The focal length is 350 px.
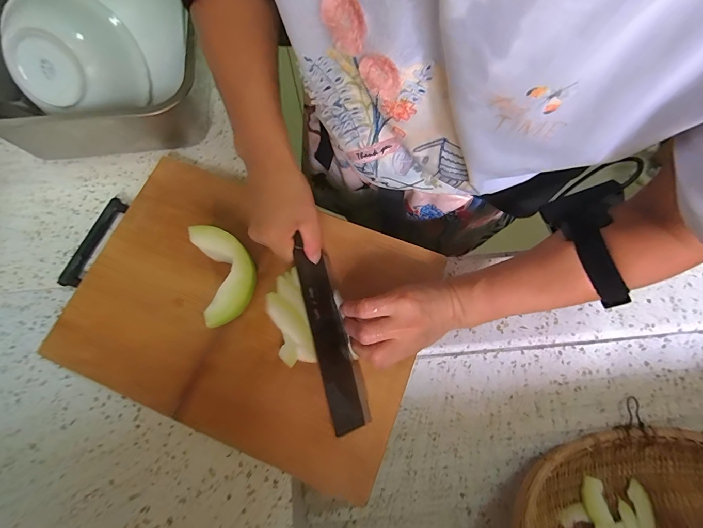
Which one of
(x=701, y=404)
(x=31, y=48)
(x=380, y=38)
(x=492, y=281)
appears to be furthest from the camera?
(x=701, y=404)

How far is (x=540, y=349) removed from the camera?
0.42 m

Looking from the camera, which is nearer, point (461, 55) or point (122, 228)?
point (461, 55)

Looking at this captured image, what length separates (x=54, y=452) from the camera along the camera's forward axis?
0.37m

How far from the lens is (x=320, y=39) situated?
0.25m

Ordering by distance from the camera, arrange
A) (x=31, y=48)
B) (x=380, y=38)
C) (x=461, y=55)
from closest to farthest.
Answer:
(x=461, y=55) < (x=380, y=38) < (x=31, y=48)

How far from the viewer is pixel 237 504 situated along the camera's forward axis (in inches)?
14.08

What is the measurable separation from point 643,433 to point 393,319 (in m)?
0.38

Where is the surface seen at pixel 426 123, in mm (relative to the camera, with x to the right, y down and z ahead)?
(61, -114, 280)

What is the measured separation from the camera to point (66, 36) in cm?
40.9

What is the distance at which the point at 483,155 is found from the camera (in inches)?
10.12

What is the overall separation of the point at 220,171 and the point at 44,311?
0.28 m

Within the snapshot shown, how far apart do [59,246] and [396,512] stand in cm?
56.2

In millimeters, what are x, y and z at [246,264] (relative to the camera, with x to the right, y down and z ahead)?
(-113, 1, 371)

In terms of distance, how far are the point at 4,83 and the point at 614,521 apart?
94.9cm

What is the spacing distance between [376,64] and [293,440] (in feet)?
1.10

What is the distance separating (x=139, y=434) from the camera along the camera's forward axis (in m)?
0.38

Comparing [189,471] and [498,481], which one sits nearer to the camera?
[189,471]

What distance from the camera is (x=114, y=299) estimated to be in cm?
40.2

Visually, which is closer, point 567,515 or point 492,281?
point 492,281

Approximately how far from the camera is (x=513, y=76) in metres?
0.18

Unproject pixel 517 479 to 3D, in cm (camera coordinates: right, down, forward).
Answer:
(21.8, 28.1, 45.2)
